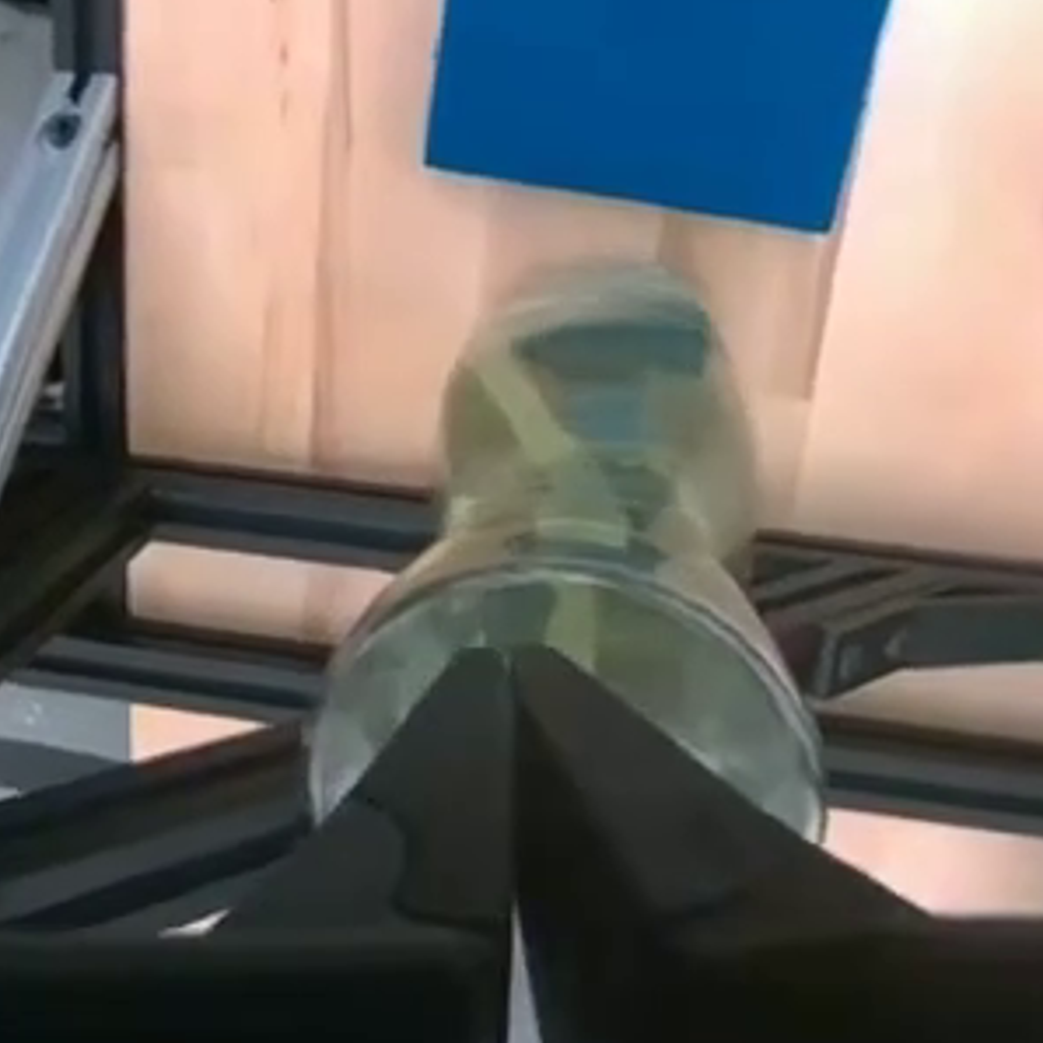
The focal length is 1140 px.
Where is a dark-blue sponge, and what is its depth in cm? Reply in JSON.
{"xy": [656, 71], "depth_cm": 27.7}
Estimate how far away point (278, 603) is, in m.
0.348
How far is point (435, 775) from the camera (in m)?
0.076
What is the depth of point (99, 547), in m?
0.303
